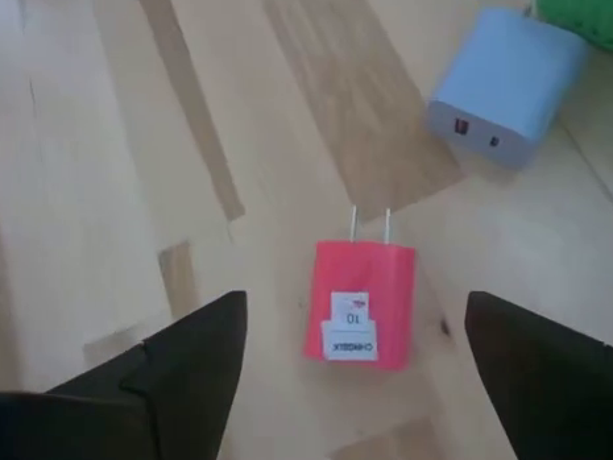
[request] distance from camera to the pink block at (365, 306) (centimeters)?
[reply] 13.2 cm.
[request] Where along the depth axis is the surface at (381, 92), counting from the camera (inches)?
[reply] 7.4 in.
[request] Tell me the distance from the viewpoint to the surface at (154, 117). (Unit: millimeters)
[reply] 213 mm.
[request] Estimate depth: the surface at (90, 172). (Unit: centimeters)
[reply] 21.3 cm.
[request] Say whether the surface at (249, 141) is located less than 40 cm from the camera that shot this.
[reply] Yes.
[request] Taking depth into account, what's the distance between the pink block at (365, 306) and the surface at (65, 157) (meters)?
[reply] 0.176 m.
